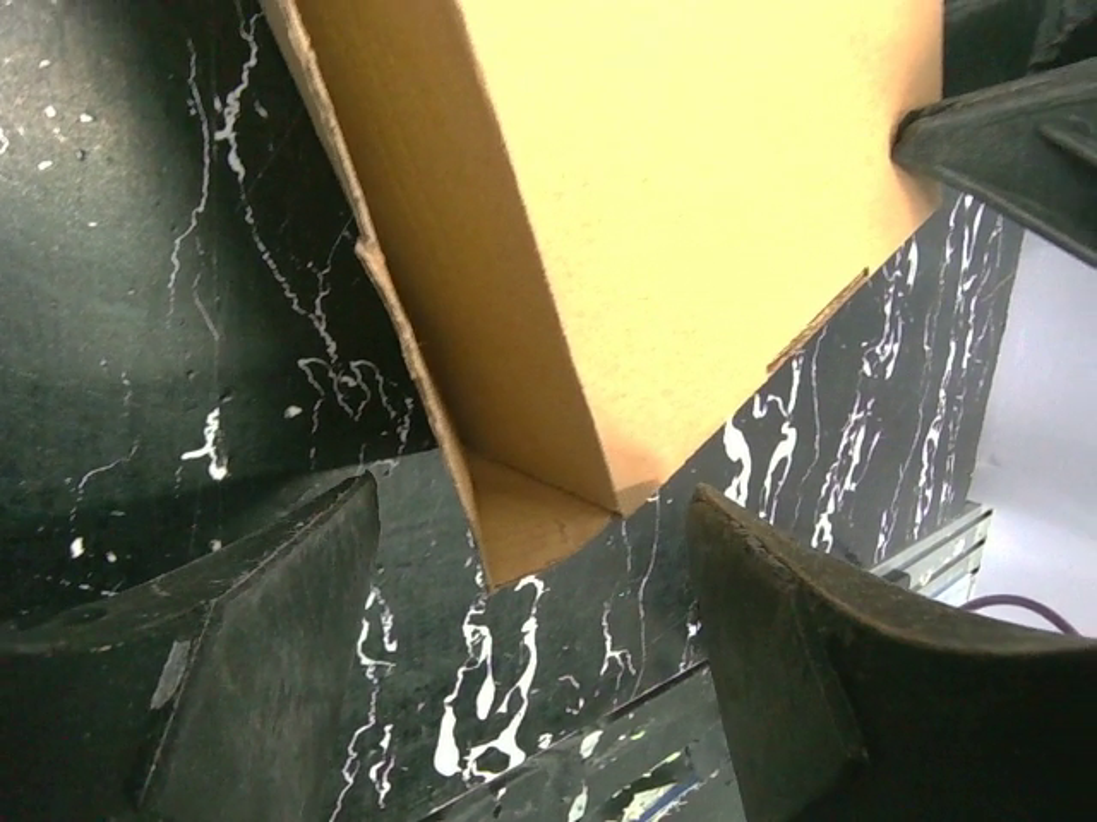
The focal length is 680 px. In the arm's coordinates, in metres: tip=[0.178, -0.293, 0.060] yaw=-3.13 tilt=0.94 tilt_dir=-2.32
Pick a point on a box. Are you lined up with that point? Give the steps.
Box: pixel (626, 196)
Going straight down, the gripper lands at: (412, 453)
Offset right in the picture ≈ 0.008 m
Offset up in the picture ≈ 0.064 m
Picture right, in the arm's axes = (cos(yaw), sin(yaw)) = (cos(-3.13), sin(-3.13)) = (-1.000, -0.012)
Picture up, in the arm's axes = (-sin(yaw), cos(yaw)) = (0.012, -1.000)
Move = offset right × picture right + offset up × picture up = 0.008 × (-1.000, -0.012) + 0.064 × (0.012, -1.000) = (-0.007, -0.064) m
New position = tip + move = (0.178, -0.293) + (-0.007, -0.064) = (0.171, -0.357) m
Distance to move = √((-0.007)² + (-0.064)²) = 0.064 m
Lined up (within 0.02 m)? 0.064 ≥ 0.02, so no
